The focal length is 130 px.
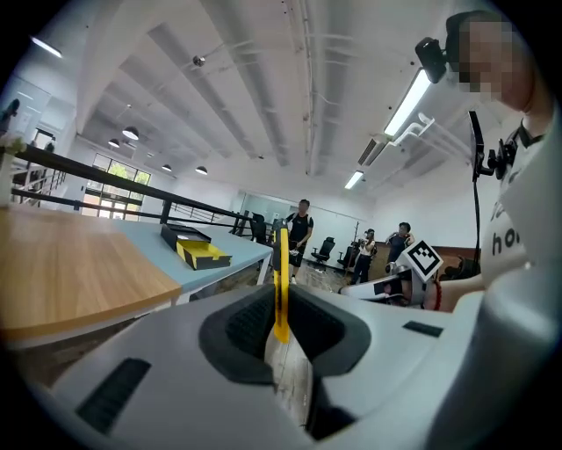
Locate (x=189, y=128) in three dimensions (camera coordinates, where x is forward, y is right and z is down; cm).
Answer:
(353.4, -321.5, -331.9)

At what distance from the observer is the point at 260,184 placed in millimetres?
5330

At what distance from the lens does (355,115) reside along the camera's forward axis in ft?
6.58

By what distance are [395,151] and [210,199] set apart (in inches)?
254.03

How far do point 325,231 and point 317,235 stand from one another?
343 mm

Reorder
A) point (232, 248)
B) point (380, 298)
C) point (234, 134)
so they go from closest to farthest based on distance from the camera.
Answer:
point (380, 298) < point (232, 248) < point (234, 134)

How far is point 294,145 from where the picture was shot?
12.492 ft

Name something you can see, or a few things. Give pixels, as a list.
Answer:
- yellow utility knife (279, 279)
- box (201, 256)

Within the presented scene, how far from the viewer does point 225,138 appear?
164.94 inches

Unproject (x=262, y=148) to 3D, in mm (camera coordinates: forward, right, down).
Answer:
(4479, -647, -2753)

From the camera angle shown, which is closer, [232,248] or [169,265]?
[169,265]

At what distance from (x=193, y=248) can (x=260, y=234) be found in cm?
195.5

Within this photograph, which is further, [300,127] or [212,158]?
[212,158]

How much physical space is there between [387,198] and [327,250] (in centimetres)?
285.0

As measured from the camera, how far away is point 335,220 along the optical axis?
4823mm

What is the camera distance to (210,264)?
500 mm

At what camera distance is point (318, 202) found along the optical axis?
16.359 feet

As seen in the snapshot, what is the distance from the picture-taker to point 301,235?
8.506 feet
